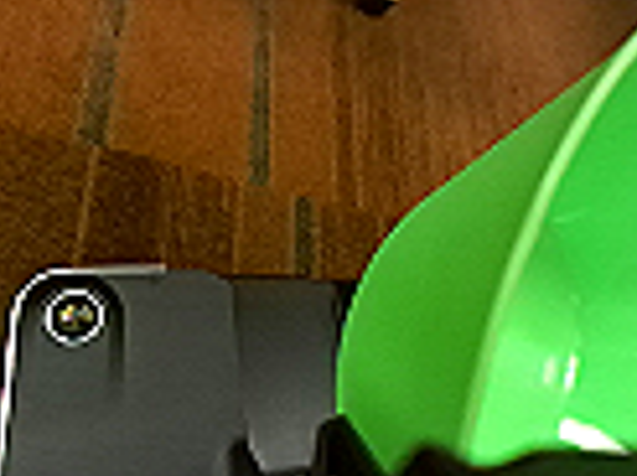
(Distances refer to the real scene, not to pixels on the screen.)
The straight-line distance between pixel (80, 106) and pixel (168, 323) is 19.8 inches.
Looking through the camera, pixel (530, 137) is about 4.6 inches away.
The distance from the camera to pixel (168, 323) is 19.4 inches.
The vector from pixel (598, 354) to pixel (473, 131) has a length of 51.1 inches.
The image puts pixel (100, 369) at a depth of 17.5 inches.
